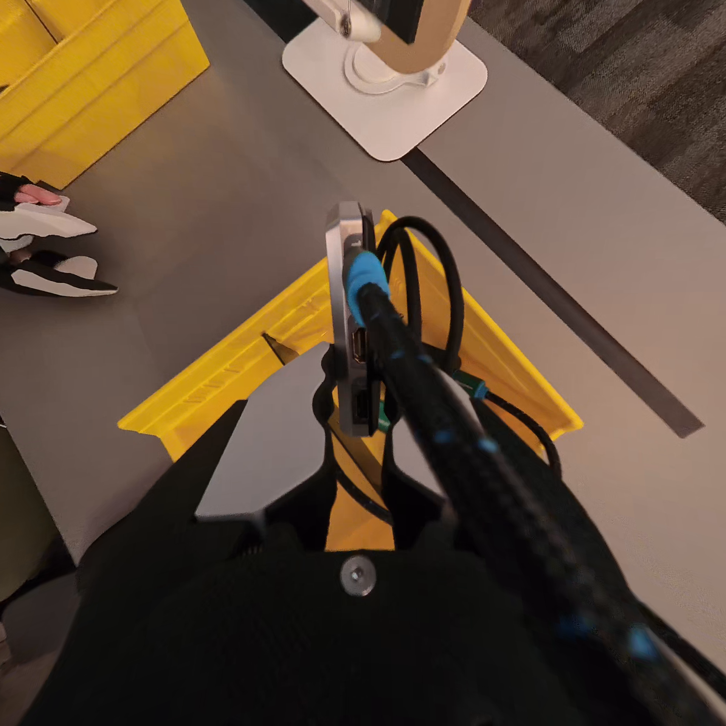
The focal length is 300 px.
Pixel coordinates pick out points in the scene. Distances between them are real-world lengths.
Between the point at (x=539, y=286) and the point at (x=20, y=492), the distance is 74.3 centimetres.
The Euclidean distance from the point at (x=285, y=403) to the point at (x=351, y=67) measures 46.4 centimetres.
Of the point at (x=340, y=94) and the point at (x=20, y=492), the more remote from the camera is the point at (x=20, y=492).
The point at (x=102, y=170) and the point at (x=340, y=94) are 33.2 centimetres apart.
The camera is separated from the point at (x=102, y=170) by 41.0 centimetres.
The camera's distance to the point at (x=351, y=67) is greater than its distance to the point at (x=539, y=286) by 5.2 centimetres.
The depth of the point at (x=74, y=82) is 33.6 centimetres.
